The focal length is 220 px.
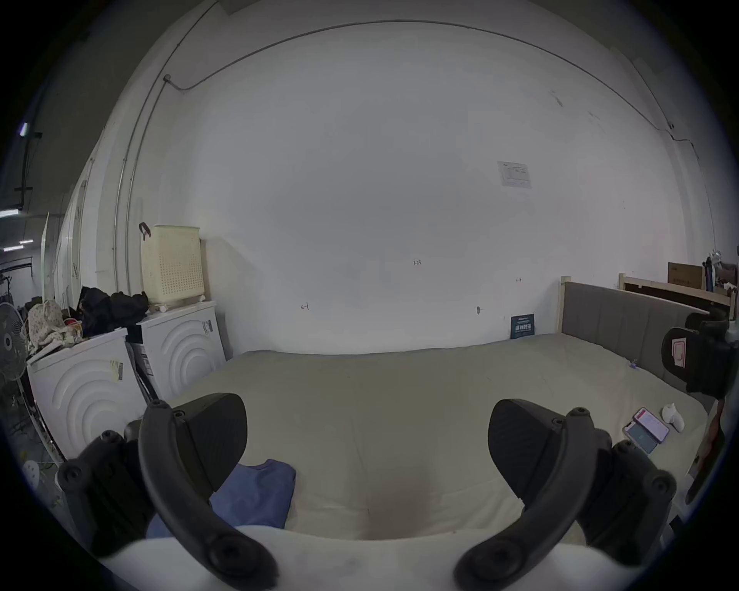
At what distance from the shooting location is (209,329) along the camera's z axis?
107.2 cm

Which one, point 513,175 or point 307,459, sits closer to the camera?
point 307,459

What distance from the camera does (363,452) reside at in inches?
18.13

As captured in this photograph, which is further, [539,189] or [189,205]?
[189,205]

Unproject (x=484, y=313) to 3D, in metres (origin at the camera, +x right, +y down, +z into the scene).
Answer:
(0.644, 0.098, 1.127)

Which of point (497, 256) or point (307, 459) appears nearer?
point (307, 459)

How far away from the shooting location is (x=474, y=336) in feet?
3.760

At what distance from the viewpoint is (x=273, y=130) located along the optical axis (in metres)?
1.046

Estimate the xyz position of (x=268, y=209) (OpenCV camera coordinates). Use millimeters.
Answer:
(-601, -513, 1140)

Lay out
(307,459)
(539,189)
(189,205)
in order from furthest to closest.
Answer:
1. (189,205)
2. (539,189)
3. (307,459)

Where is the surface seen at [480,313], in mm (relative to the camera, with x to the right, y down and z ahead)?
(624, 95, 1128)

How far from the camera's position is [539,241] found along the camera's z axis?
40.80 inches

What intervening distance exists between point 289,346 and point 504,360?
1179 mm

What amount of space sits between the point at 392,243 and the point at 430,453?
3.129 feet

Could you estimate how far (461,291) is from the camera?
112.2 centimetres

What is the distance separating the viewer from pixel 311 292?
46.96 inches

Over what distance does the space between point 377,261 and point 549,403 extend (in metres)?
0.996

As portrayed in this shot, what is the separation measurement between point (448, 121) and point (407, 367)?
139.6cm

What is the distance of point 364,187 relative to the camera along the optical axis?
1.081 meters

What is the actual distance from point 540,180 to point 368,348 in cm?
151.2

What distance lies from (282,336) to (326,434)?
835 millimetres

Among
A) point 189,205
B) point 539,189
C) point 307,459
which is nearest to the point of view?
point 307,459

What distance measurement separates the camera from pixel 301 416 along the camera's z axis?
618mm
